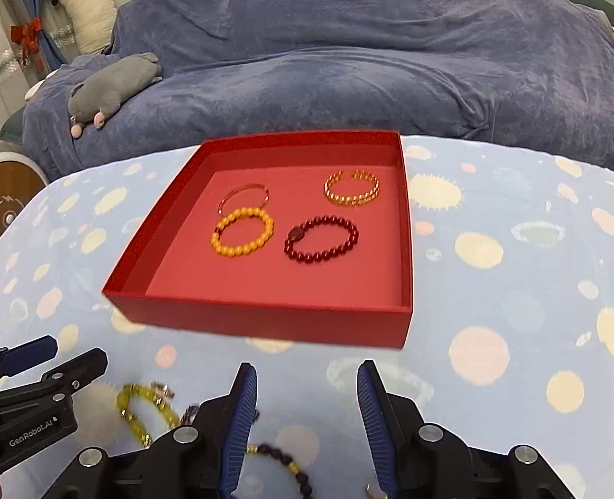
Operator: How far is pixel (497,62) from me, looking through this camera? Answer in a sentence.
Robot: The depth is 81.6 cm.
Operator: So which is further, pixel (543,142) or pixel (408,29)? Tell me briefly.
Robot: Looks like pixel (408,29).
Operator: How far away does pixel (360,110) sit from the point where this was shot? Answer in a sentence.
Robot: It's roughly 79.5 cm from the lens.
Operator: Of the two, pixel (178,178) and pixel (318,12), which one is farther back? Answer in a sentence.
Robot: Pixel (318,12) lies farther out.
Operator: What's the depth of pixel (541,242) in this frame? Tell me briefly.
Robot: Approximately 26.8 cm.
